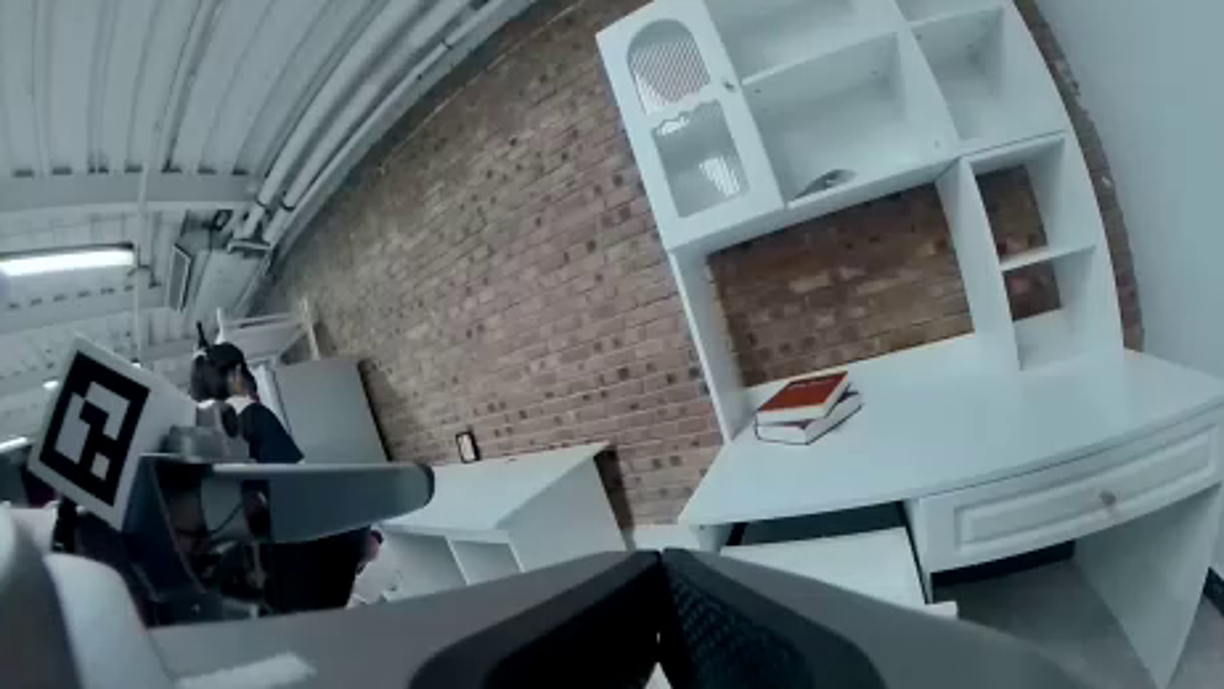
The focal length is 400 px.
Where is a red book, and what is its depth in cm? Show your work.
Location: (806, 401)
Edges: (759, 410), (845, 392)
Span in pixels = sqrt((845 - 759)^2 + (410 - 392)^2) = 88 px
Actual span: about 20.0 cm
Distance from the camera = focal length * actual span / span in pixels = 400 * 20.0 / 88 = 90.9 cm
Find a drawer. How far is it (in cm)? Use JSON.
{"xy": [1008, 518], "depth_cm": 47.2}
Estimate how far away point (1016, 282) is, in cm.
91.4
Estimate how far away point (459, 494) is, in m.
1.304
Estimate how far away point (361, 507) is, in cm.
14.6
